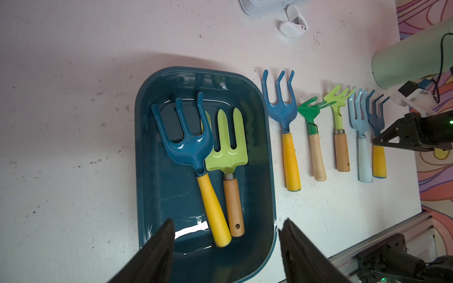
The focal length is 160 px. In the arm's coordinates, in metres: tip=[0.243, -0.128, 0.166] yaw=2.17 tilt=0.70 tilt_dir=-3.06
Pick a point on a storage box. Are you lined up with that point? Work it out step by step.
Storage box: pixel (169, 196)
Going straight down, the gripper lands at: (186, 187)
Gap right in the picture ≈ -0.025 m
Gap up in the picture ≈ -0.010 m
Picture right, in the arm's axes = (cos(yaw), sin(yaw)) = (cos(2.17), sin(2.17)) = (-0.564, 0.826)
Picture up, in the arm's axes = (-sin(yaw), cos(yaw)) = (-0.826, -0.564)
Move = gap right × picture right + gap up × picture up = -0.025 × (-0.564, 0.826) + (-0.010) × (-0.826, -0.564) = (0.022, -0.015) m
New position = tip + move = (0.243, -0.128) + (0.022, -0.015) = (0.265, -0.143) m
Distance to move = √(0.022² + (-0.015)²) = 0.027 m
Lined up (within 0.02 m)? 0.027 ≥ 0.02, so no
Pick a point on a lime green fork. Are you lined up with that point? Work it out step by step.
Lime green fork: pixel (229, 151)
Going straight down, the gripper lands at: (186, 187)
Gap right in the picture ≈ 0.063 m
Gap up in the picture ≈ 0.050 m
Picture right, in the arm's axes = (cos(yaw), sin(yaw)) = (cos(2.17), sin(2.17)) = (-0.564, 0.826)
Picture up, in the arm's axes = (-sin(yaw), cos(yaw)) = (-0.826, -0.564)
Move = gap right × picture right + gap up × picture up = 0.063 × (-0.564, 0.826) + 0.050 × (-0.826, -0.564) = (-0.077, 0.024) m
New position = tip + move = (0.243, -0.128) + (-0.077, 0.024) = (0.166, -0.104) m
Distance to move = √((-0.077)² + 0.024²) = 0.081 m
Lined up (within 0.02 m)? 0.081 ≥ 0.02, so no
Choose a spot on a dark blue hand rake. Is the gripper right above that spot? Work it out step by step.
Dark blue hand rake: pixel (186, 147)
Going straight down, the gripper lands at: (186, 187)
Gap right in the picture ≈ -0.005 m
Gap up in the picture ≈ 0.055 m
Picture right, in the arm's axes = (cos(yaw), sin(yaw)) = (cos(2.17), sin(2.17)) = (-0.564, 0.826)
Picture up, in the arm's axes = (-sin(yaw), cos(yaw)) = (-0.826, -0.564)
Move = gap right × picture right + gap up × picture up = -0.005 × (-0.564, 0.826) + 0.055 × (-0.826, -0.564) = (-0.043, -0.035) m
New position = tip + move = (0.243, -0.128) + (-0.043, -0.035) = (0.200, -0.163) m
Distance to move = √((-0.043)² + (-0.035)²) = 0.055 m
Lined up (within 0.02 m)? 0.055 ≥ 0.02, so no
